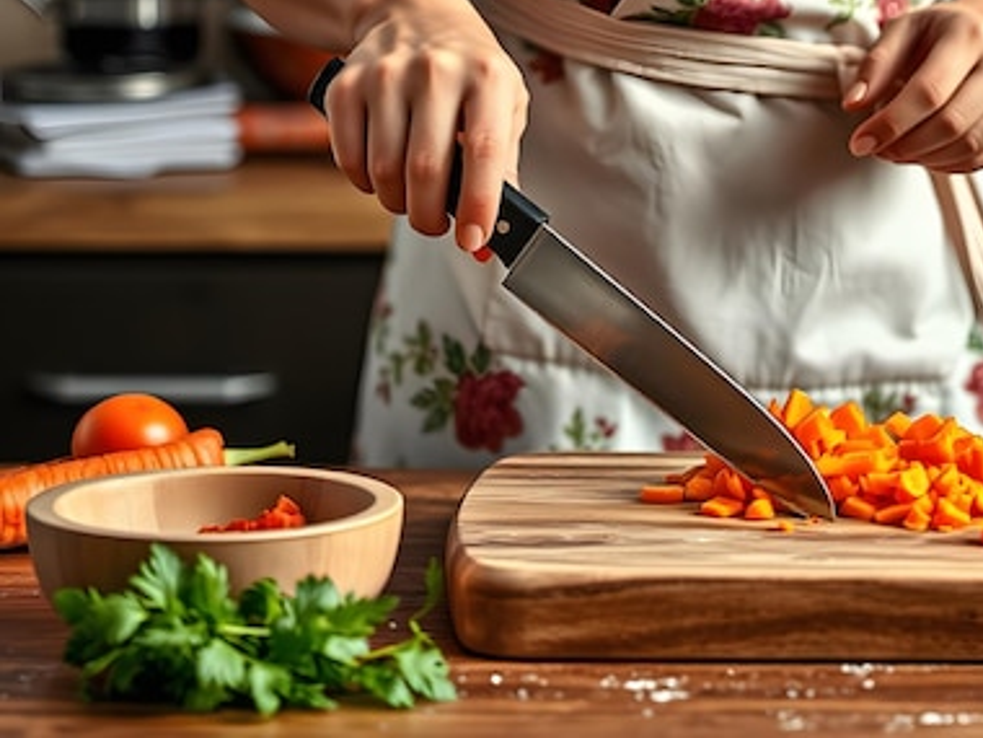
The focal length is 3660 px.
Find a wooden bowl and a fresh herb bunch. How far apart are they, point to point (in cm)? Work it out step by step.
Wooden bowl: at (205, 498), depth ≈ 170.3 cm
Fresh herb bunch: at (244, 643), depth ≈ 157.0 cm
Gap in the image plane ≈ 6.6 cm
Depth gap = 170.3 − 157.0 = 13.3 cm
Distance = √(gap in the image plane² + depth gap²) = √(6.6² + 13.3²) = 14.8 cm
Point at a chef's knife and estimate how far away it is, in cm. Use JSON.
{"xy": [637, 345], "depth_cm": 179.3}
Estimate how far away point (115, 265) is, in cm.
301.7
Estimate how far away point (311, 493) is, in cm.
170.2
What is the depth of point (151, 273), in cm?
301.7
